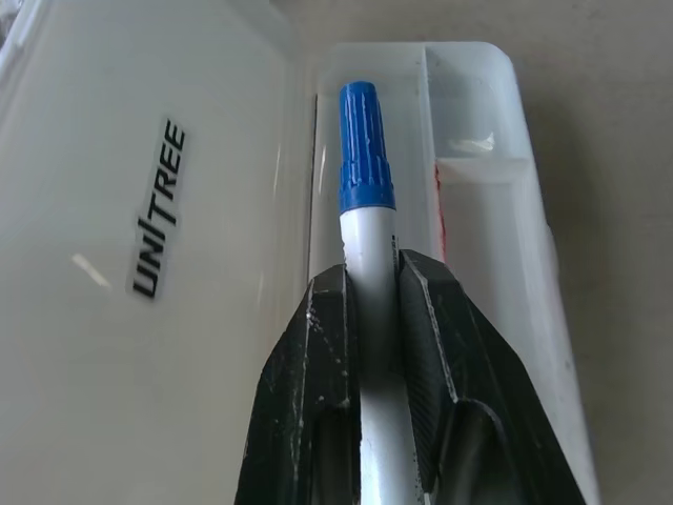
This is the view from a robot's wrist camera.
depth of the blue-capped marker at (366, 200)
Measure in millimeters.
94 millimeters
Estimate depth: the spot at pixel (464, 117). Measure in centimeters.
16.9 centimeters
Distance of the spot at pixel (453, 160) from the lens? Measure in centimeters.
15.4 centimeters
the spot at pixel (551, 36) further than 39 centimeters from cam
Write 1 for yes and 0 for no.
0
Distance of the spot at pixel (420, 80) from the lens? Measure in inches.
6.7 inches
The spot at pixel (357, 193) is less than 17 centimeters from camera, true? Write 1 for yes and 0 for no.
1
